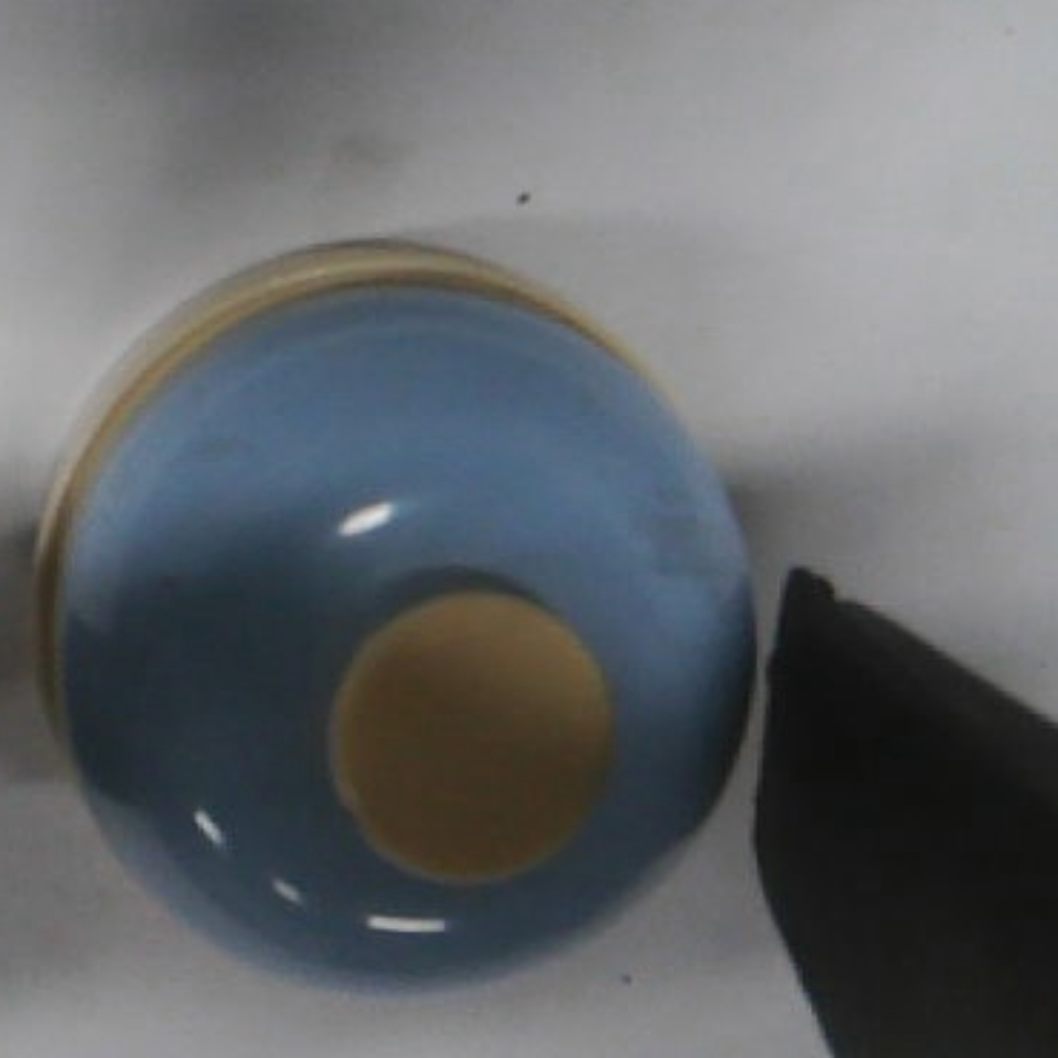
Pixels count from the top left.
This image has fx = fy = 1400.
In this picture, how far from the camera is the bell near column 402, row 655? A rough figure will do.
Depth: 4 inches.

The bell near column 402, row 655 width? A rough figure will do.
I'd put it at 2 inches.

